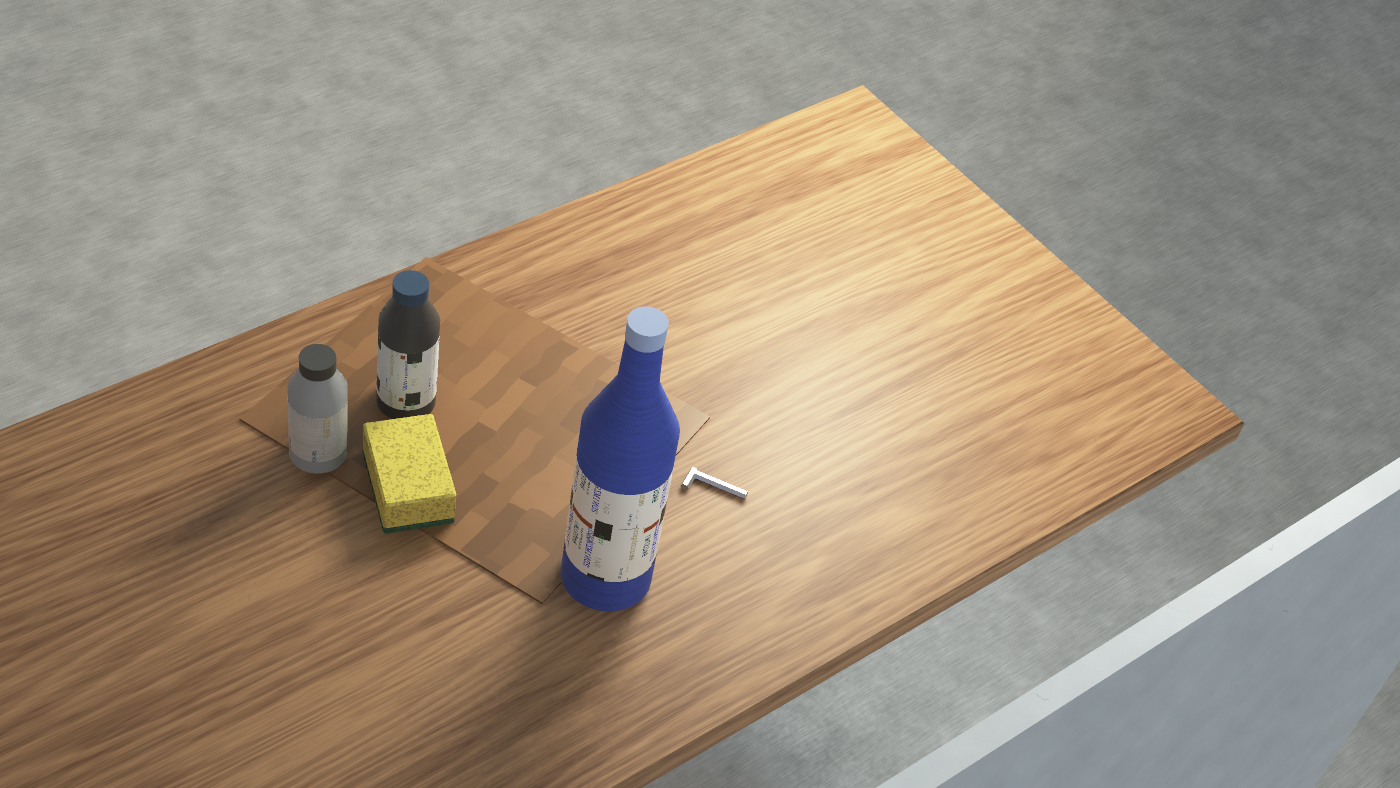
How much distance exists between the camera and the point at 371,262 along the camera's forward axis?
2.839 m

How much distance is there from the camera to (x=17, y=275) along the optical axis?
273.1cm

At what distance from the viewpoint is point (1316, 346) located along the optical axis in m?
2.987

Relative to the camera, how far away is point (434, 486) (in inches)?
65.24

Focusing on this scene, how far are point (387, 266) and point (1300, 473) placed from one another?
4.309 feet

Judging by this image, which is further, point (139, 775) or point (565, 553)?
point (565, 553)

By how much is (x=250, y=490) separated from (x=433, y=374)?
18.2cm

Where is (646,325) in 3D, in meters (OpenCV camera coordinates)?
(-0.038, -0.049, 1.445)

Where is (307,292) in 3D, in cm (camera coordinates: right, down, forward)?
(-54.4, -14.1, 278.3)

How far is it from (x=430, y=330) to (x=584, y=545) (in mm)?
238

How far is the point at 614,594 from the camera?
162.6 cm

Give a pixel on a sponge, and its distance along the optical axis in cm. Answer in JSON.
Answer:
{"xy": [408, 473], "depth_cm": 166.3}

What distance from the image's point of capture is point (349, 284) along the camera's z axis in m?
2.804

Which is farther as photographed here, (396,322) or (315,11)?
(315,11)

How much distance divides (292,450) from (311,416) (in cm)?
6.0

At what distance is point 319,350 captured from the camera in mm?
1634

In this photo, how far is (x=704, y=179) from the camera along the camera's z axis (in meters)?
2.023

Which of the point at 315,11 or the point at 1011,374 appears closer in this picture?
the point at 1011,374
